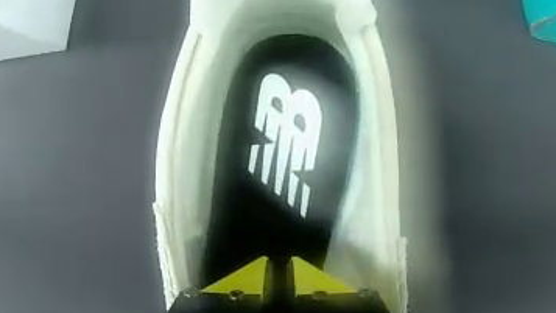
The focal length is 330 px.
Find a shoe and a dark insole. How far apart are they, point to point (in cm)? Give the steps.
Shoe: at (279, 142), depth: about 14.1 cm
Dark insole: at (292, 105), depth: about 13.8 cm
Offset across the image: about 1.7 cm
Depth offset = 14.1 - 13.8 = 0.3 cm
Distance = sqrt(offset across the image^2 + depth offset^2) = sqrt(1.7^2 + 0.3^2) = 1.7 cm
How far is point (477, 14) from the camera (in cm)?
17.4
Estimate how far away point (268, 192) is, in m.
0.143
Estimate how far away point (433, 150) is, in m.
0.176
